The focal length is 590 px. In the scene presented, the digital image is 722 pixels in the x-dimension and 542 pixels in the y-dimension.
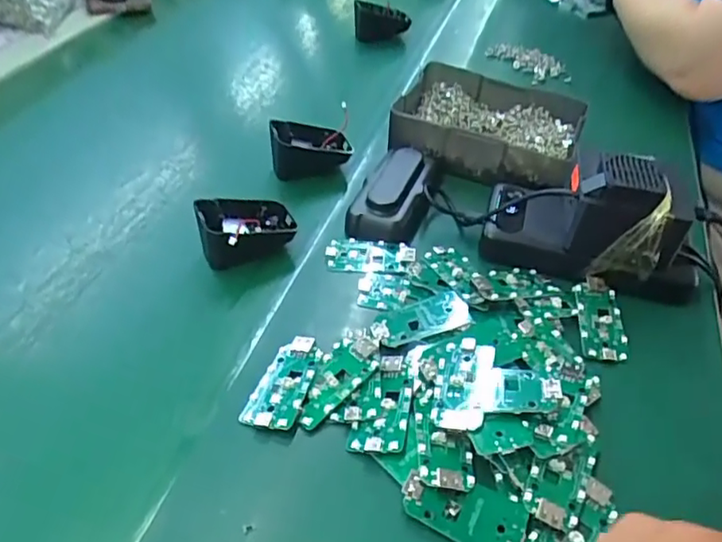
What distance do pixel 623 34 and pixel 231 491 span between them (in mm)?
612

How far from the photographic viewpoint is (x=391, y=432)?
325 mm

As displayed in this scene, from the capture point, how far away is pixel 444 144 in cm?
50.9

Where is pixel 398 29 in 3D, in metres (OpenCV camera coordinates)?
(0.048, -0.302, 0.748)

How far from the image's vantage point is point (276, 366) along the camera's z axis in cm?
36.3

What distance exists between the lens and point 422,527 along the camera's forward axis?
294 mm

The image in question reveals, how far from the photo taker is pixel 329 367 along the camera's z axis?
0.356 meters

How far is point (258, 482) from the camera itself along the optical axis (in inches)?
12.31

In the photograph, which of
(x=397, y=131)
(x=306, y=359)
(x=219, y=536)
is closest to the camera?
(x=219, y=536)

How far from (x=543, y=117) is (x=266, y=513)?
42.7 centimetres

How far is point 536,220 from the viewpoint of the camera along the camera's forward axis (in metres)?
0.433

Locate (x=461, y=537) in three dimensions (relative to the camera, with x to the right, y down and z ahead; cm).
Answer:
(5.0, 13.2, 29.0)

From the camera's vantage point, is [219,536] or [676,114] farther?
[676,114]

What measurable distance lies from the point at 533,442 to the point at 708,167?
1.638 ft

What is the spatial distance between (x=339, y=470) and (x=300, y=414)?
0.038 metres

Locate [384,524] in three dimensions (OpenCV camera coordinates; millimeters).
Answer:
(12, 127, 296)

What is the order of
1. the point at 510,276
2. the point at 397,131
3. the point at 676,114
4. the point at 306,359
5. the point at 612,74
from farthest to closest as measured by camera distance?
the point at 676,114 → the point at 612,74 → the point at 397,131 → the point at 510,276 → the point at 306,359

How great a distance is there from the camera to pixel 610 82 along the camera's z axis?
0.686m

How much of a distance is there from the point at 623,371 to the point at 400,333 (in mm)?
150

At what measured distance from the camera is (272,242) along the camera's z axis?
0.436m

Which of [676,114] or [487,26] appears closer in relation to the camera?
[676,114]

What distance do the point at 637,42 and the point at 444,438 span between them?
1.813 ft

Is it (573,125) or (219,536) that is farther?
(573,125)
